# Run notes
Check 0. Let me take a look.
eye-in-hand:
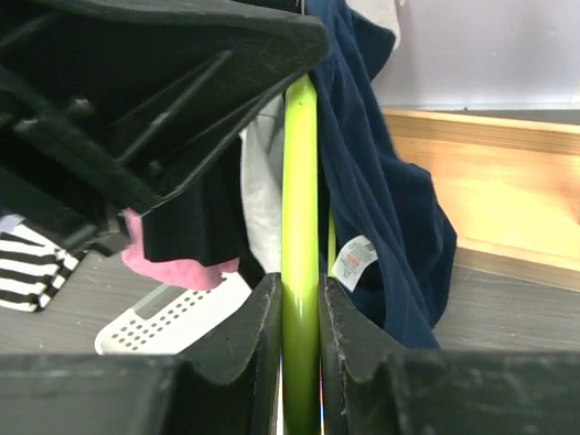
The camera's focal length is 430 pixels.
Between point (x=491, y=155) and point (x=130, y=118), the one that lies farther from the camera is point (x=491, y=155).
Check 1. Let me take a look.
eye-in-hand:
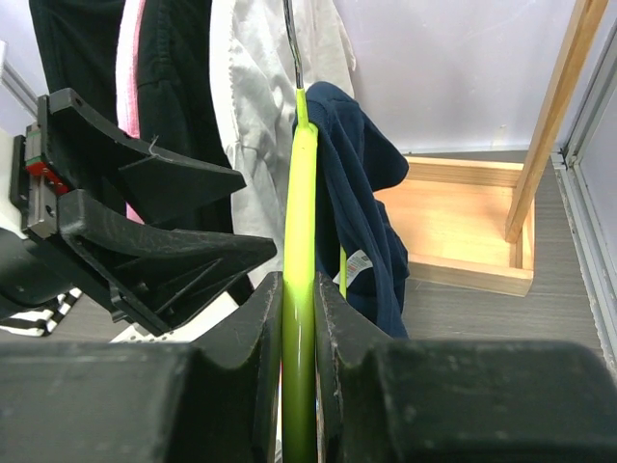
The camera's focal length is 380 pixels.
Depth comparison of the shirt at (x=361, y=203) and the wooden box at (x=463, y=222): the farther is the wooden box.
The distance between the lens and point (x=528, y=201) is 53.7 cm.
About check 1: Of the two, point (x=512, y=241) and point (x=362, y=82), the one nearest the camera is point (x=512, y=241).
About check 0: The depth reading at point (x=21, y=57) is 9.8 cm.
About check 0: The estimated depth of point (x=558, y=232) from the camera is 57.0 cm.
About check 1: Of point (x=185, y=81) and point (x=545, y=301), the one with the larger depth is point (x=545, y=301).
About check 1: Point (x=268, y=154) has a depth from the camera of 36.3 cm.
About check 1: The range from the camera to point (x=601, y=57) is 61.2 cm.
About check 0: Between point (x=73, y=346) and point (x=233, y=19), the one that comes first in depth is point (x=233, y=19).
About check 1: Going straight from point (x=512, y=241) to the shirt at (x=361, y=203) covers 49.4 cm.
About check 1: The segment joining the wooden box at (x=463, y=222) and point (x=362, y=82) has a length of 32.8 cm.
